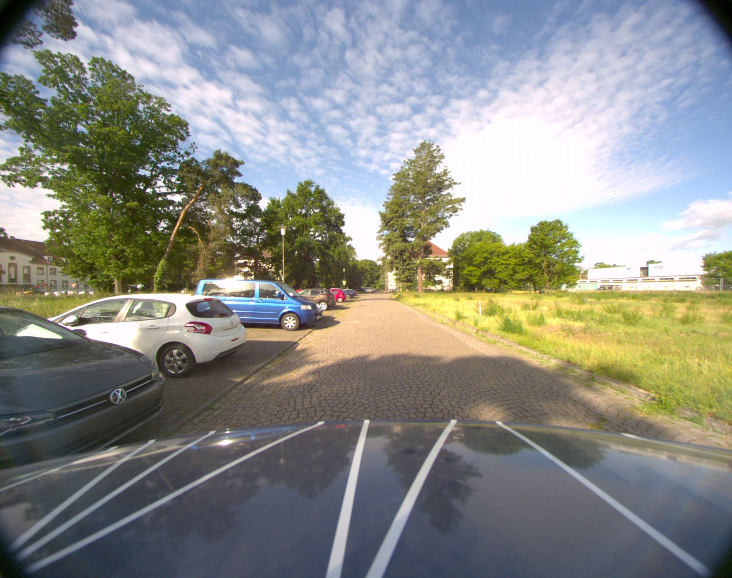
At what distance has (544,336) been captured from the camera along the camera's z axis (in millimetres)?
7740

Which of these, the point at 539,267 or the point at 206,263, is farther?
the point at 539,267

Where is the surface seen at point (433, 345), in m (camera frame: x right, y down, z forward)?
(1.94, 1.58, 7.56)

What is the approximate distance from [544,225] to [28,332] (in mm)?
48156

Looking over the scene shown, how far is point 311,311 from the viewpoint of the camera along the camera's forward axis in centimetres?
1005

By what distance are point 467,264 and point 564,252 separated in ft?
86.0

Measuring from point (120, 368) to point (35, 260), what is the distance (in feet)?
381

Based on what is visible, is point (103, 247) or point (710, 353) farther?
point (103, 247)

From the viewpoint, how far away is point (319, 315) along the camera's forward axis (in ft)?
36.3

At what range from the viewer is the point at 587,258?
37.0m

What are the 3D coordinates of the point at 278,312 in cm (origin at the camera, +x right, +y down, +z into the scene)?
(-336, 76, 967)

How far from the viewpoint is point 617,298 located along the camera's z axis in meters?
25.7

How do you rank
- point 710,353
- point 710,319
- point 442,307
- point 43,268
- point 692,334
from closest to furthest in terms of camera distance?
point 710,353 → point 692,334 → point 710,319 → point 442,307 → point 43,268

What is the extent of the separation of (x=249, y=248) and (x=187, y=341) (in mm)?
41529

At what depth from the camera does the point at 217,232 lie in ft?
114

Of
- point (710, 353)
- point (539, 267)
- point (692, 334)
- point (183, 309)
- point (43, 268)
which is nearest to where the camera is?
point (183, 309)

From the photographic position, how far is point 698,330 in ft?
26.9

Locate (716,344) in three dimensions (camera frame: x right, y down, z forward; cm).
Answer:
(878, 132, 646)

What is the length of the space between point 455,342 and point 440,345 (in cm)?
90

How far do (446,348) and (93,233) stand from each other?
41.8m

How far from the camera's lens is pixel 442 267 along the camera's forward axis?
50007 millimetres

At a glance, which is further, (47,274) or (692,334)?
(47,274)

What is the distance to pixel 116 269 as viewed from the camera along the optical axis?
29.6 meters
